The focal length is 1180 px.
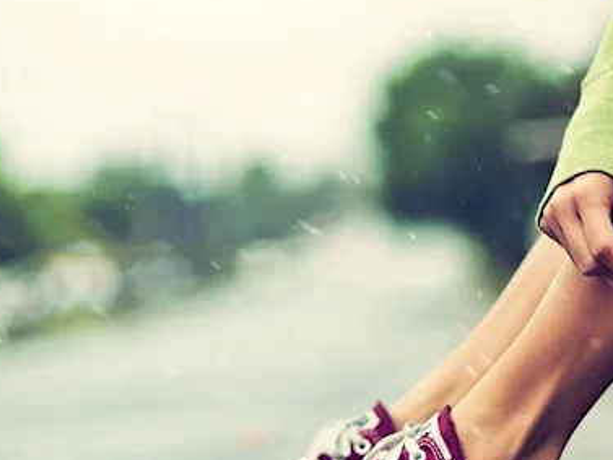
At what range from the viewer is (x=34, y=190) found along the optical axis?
193 ft

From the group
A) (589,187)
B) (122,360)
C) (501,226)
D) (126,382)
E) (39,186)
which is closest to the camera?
(589,187)

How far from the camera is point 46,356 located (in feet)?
57.6

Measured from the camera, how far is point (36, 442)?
4.55m

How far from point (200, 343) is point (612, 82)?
59.0 ft

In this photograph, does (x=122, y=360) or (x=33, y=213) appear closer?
(x=122, y=360)

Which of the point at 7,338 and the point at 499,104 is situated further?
the point at 499,104

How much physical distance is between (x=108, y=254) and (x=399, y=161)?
2892 cm

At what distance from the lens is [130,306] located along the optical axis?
50391 millimetres

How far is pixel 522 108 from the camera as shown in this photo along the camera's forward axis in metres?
46.4

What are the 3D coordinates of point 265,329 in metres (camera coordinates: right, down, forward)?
(-0.84, 2.08, 24.72)

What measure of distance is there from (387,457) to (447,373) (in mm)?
239

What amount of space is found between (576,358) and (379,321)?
1005 inches

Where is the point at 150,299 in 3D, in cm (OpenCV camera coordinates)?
(-796, 358, 6051)

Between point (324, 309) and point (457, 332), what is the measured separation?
22310 millimetres

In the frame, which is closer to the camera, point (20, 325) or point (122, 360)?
point (122, 360)

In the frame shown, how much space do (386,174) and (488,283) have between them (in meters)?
14.2

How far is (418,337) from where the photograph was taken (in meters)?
17.4

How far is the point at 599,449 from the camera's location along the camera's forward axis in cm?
393

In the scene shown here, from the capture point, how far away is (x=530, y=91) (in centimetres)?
4635

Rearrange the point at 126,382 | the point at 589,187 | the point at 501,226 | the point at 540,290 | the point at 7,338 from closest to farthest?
the point at 589,187 < the point at 540,290 < the point at 126,382 < the point at 7,338 < the point at 501,226

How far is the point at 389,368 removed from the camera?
32.4ft

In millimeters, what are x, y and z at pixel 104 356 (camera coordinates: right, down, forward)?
(-2793, 1763, 16455)
